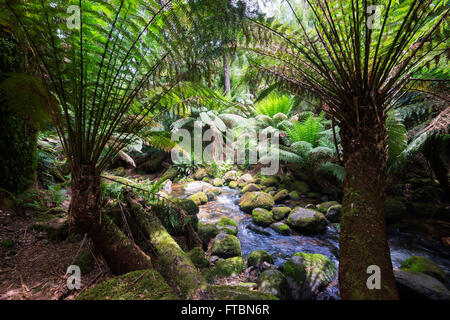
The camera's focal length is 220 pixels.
Measure the width of the fibrous trunk at (365, 212) from the image. A rough figure will do. 29 cm
Does the mossy log at (167, 252) fit in 20 cm of space side to side? Reply YES or NO. NO
